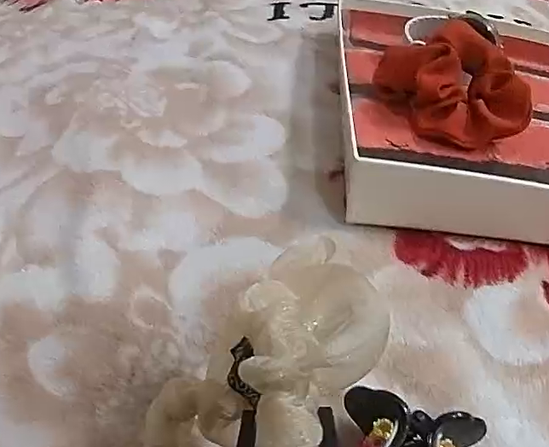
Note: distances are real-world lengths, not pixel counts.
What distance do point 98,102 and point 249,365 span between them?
0.254 meters

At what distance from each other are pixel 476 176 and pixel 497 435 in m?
0.105

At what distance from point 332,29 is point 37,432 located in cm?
37.3

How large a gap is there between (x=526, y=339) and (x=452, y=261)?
4.9 centimetres

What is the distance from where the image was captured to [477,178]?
209mm

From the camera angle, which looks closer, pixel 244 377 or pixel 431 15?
pixel 244 377

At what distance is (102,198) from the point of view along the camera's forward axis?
245 millimetres

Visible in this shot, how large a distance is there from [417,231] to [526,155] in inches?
4.27

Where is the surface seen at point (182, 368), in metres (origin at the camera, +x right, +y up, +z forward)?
(-0.032, -0.050, 0.178)

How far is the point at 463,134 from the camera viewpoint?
0.278 metres

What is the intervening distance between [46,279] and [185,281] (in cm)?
6.0

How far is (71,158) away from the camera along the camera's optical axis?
0.271 m

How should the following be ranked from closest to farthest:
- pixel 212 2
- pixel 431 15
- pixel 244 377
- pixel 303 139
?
pixel 244 377 < pixel 303 139 < pixel 431 15 < pixel 212 2

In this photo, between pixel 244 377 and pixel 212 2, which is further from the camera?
pixel 212 2

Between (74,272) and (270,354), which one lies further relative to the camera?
(74,272)

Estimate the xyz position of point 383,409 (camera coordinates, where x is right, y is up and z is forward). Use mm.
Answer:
(33, -55, 148)

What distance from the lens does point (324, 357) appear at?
119 millimetres

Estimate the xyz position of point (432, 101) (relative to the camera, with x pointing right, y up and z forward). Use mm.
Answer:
(87, 70, 282)

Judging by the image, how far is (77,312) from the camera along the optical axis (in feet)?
0.634

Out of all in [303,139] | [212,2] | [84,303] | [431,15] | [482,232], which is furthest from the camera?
[212,2]

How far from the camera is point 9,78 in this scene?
0.358 meters

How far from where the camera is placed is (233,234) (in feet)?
0.754

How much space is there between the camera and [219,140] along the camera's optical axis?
286 millimetres
